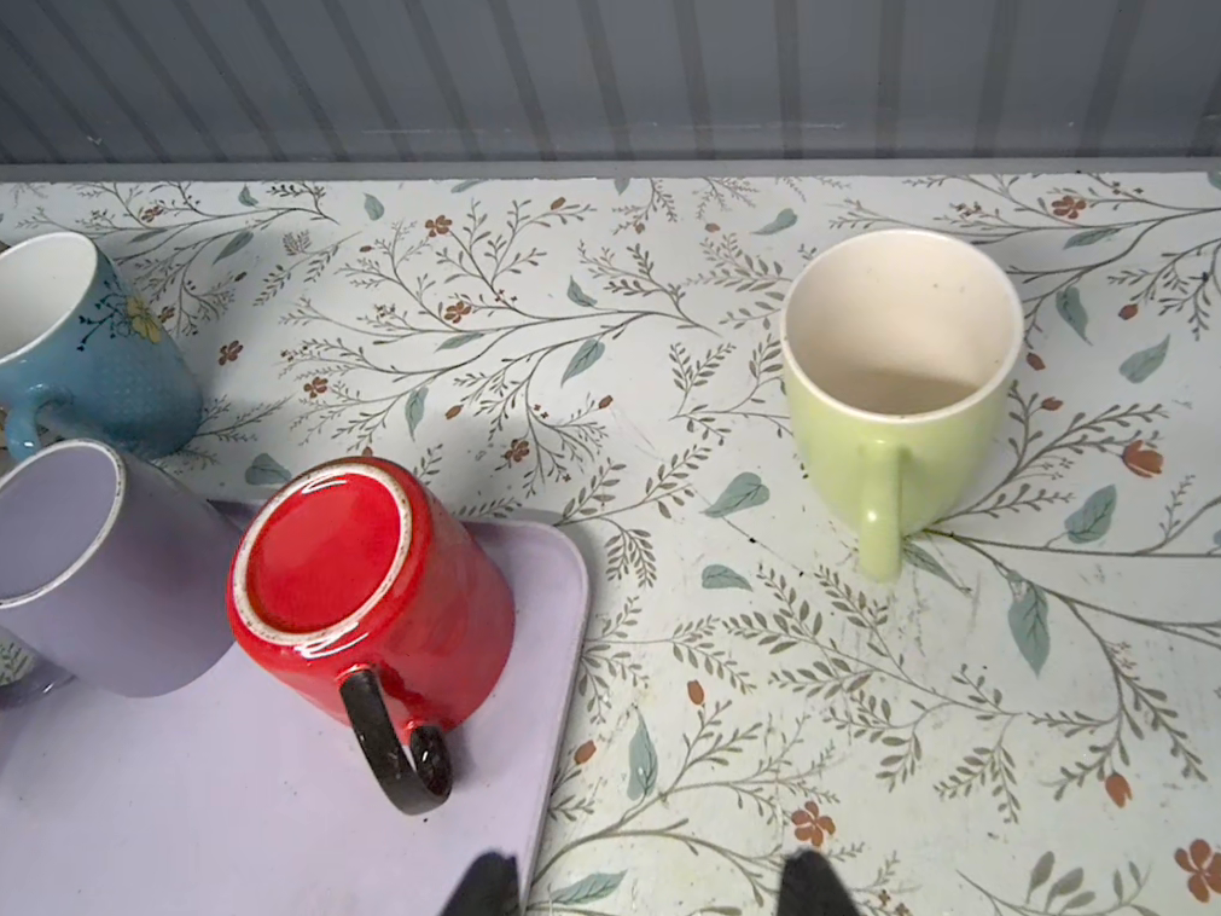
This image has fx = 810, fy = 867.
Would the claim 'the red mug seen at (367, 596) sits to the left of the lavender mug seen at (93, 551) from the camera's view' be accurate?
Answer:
No
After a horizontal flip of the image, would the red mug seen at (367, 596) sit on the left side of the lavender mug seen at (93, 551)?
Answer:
Yes
